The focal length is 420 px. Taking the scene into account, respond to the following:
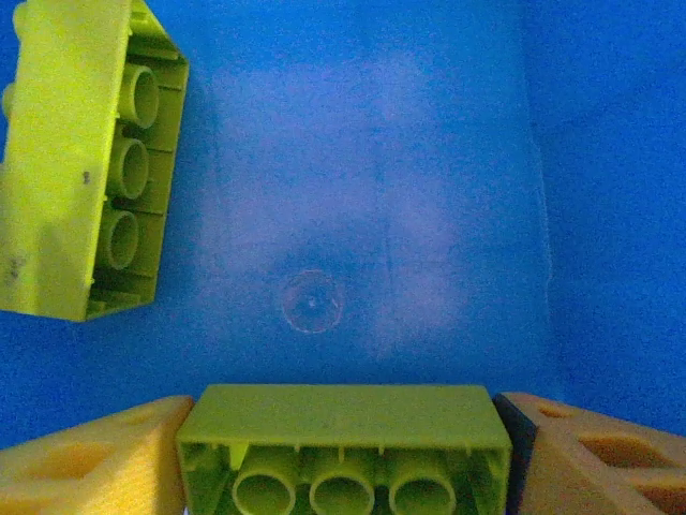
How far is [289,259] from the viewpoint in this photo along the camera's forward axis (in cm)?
11.4

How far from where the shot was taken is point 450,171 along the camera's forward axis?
11.5 centimetres

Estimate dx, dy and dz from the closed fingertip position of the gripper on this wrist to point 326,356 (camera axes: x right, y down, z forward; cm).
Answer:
(-0.5, -0.9, 2.1)

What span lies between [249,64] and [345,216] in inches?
1.94

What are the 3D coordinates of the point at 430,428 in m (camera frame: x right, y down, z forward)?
(0.018, 0.032, 0.080)

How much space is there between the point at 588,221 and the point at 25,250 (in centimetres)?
12.3

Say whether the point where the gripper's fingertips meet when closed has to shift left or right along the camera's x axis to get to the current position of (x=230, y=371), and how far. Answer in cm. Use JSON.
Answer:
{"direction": "left", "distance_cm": 3.0}

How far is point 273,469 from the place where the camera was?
0.081 meters

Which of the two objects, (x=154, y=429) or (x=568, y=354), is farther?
(x=568, y=354)

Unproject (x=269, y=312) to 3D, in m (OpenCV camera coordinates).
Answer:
(-0.018, 0.015, 0.114)

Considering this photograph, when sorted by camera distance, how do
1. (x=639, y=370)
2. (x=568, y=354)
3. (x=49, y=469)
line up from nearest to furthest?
(x=49, y=469), (x=639, y=370), (x=568, y=354)

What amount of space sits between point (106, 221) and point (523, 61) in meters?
0.115

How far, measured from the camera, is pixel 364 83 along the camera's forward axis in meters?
0.115

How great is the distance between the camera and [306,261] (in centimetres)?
11.4

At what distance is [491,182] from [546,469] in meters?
0.072

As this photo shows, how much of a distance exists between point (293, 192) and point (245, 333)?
0.040m

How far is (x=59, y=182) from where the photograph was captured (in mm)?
82

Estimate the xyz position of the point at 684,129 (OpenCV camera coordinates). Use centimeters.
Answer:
(6.3, -2.3, 7.5)

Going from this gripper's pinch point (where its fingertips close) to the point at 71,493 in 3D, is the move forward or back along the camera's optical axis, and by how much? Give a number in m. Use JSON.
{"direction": "back", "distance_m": 0.037}

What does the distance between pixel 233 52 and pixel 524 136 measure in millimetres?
83

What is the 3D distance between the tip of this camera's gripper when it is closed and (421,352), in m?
0.032

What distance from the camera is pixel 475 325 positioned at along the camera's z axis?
11.4 cm

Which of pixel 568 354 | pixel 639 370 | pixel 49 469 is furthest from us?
pixel 568 354

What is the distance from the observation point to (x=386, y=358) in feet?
0.374

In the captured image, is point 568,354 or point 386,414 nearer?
point 386,414

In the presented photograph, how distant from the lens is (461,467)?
0.086 m
